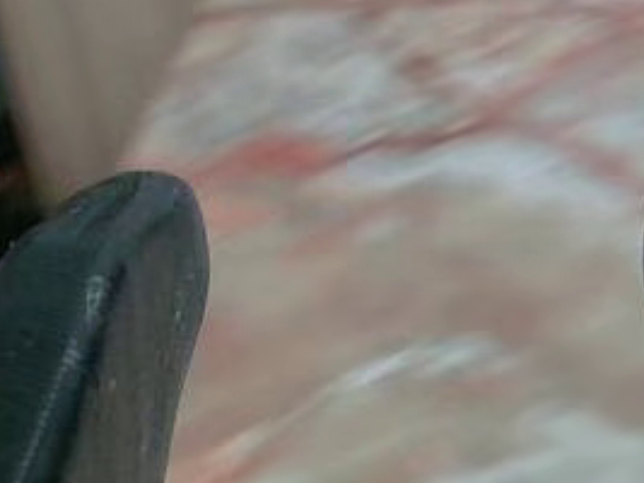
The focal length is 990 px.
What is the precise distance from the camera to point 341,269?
44.4 centimetres

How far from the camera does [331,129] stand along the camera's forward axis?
553 millimetres

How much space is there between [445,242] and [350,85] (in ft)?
0.592

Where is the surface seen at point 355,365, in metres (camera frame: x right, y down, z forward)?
(0.013, 0.048, 0.392)

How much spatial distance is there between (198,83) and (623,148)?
0.883 feet

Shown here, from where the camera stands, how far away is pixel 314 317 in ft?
1.374

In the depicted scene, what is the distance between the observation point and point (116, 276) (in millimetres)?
74

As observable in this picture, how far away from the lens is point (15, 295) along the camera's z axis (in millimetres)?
72

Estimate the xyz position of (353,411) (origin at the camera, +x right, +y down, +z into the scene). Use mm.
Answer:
(11, 62, 371)

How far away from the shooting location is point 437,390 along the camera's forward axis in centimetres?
37.7

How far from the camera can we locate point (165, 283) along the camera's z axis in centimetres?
8.7

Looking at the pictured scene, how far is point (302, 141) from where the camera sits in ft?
1.788

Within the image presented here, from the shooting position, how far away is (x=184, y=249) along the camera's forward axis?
0.314 ft

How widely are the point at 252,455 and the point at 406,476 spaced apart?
56 mm

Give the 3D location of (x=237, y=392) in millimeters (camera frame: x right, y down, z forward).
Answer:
(-33, 57, 386)

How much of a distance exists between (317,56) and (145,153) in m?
0.156

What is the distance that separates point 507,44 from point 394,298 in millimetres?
276

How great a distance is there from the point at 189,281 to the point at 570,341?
1.036ft
